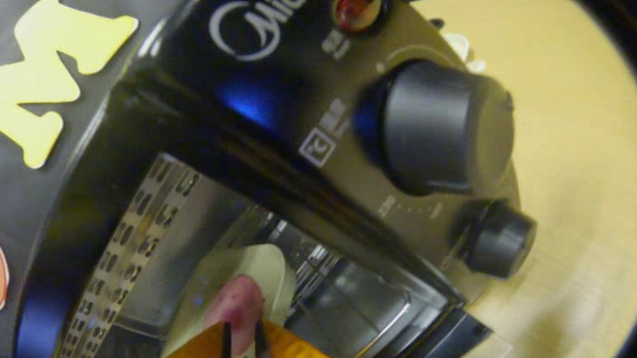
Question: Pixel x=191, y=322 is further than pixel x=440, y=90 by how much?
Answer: Roughly 0.142 m farther from the camera.

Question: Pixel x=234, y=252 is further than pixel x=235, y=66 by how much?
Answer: Roughly 0.174 m farther from the camera.

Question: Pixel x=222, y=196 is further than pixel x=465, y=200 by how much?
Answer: Roughly 0.196 m farther from the camera.

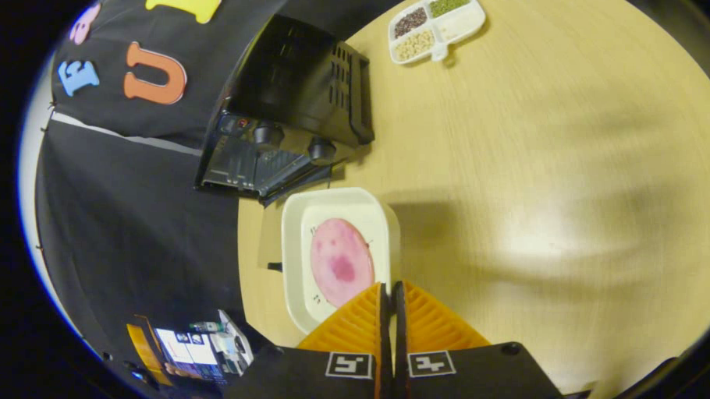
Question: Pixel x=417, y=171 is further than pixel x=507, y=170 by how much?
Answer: Roughly 0.079 m farther from the camera.

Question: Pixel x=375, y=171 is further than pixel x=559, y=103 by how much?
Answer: Roughly 0.172 m farther from the camera.

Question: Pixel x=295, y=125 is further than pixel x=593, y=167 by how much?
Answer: Roughly 0.129 m farther from the camera.

